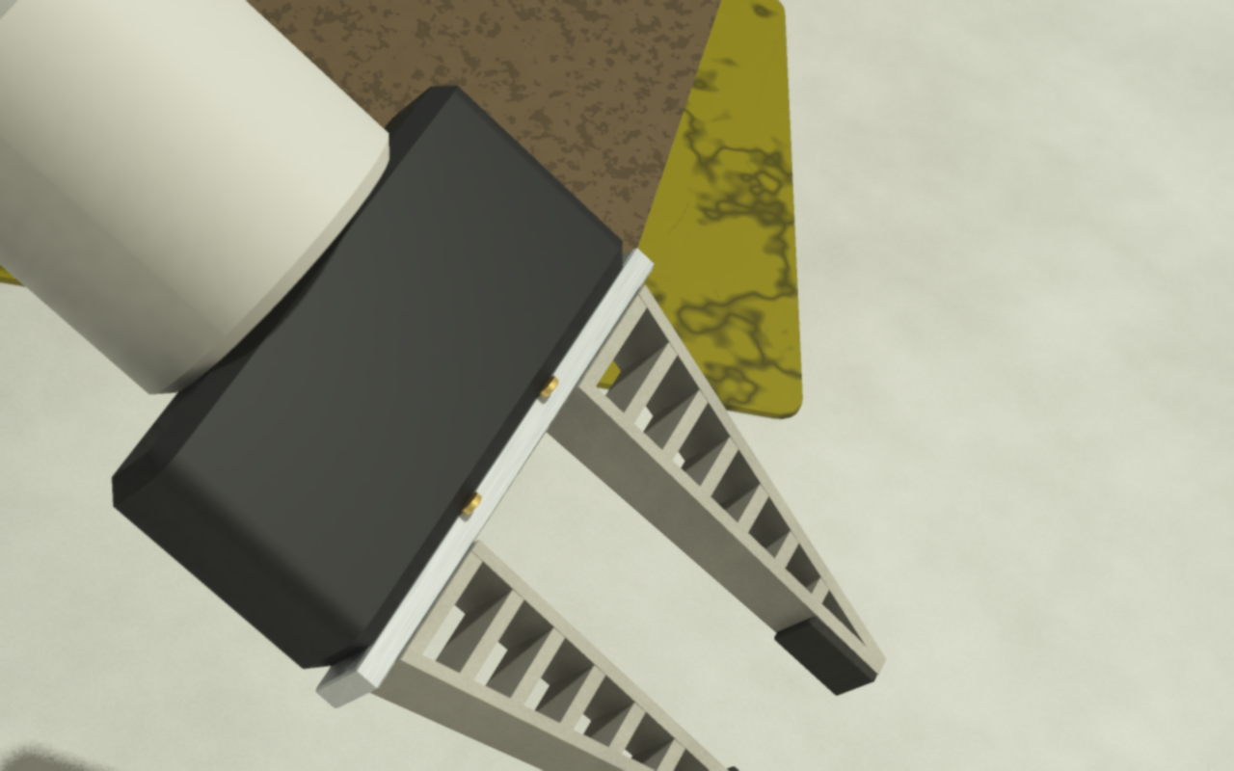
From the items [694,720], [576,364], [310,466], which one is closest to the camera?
[310,466]

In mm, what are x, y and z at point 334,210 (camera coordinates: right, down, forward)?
(-53, -33, 504)

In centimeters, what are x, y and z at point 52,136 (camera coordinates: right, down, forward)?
(-10.3, -4.5, 48.9)

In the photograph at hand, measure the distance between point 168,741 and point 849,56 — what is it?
390mm

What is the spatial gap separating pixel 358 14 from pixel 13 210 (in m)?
0.253

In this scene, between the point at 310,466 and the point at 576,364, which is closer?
the point at 310,466

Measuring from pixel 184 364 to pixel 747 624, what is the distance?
290 millimetres

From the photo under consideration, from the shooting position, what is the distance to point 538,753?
0.534 m

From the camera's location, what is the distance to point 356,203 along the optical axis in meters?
0.509

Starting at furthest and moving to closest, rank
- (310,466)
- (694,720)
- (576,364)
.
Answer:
(694,720)
(576,364)
(310,466)

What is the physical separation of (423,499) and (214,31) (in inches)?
3.85

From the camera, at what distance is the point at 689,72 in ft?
2.419

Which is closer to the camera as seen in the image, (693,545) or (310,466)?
(310,466)

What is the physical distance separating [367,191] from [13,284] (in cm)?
30.1

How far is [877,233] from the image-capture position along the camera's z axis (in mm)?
892

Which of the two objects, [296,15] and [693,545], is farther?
[296,15]

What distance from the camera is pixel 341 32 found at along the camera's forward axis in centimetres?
74.3

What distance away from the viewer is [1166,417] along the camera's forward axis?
0.864m

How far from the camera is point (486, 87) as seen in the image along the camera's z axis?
75.0 centimetres

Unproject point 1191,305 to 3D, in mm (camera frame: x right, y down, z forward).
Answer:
(193, -27, 905)

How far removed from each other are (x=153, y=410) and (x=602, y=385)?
5.35 inches

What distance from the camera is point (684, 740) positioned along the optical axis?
0.542 meters

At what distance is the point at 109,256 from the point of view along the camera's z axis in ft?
1.635
